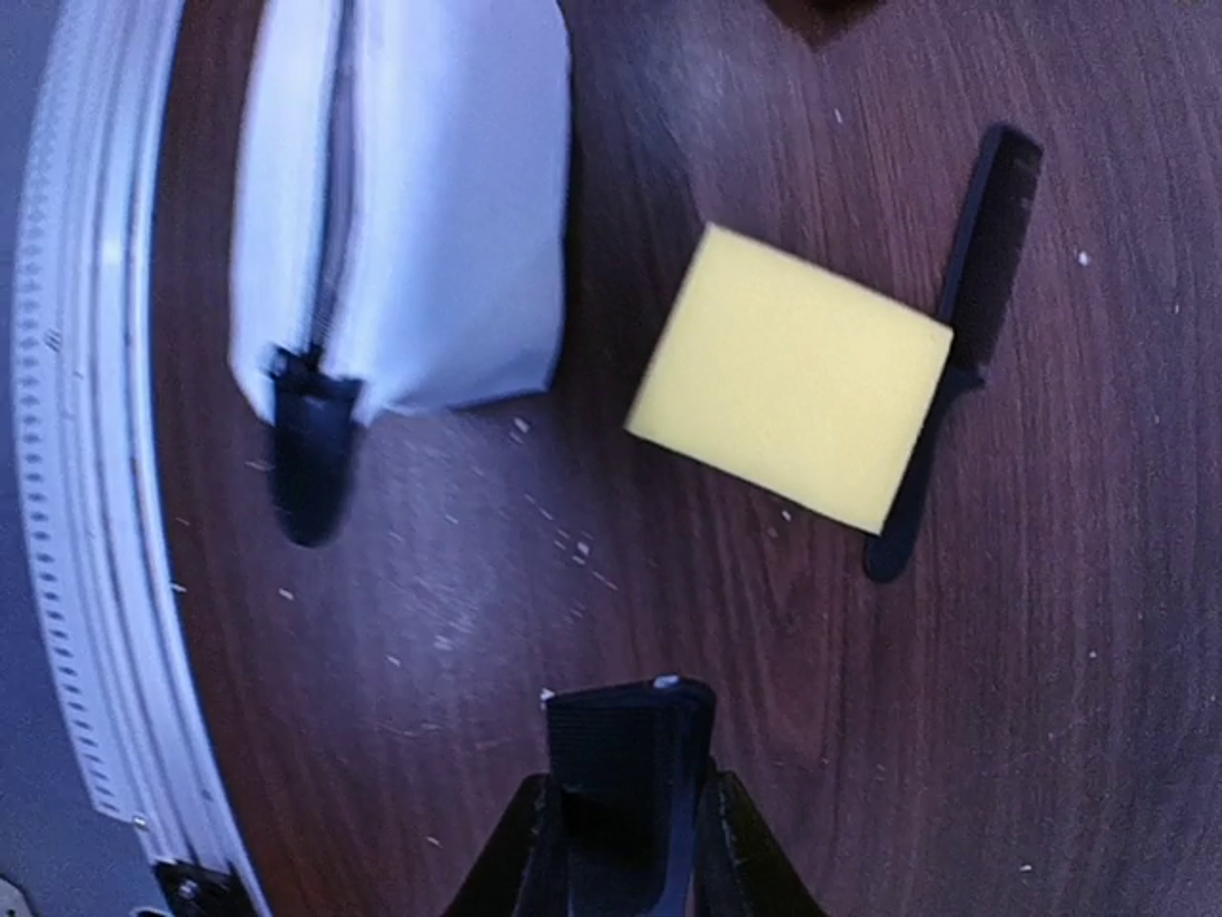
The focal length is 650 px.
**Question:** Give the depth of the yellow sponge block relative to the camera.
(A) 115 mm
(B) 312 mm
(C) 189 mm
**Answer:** C

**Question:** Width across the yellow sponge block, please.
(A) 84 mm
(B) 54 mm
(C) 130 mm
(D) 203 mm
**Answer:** A

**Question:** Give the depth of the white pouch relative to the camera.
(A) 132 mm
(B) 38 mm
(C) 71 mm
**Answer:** A

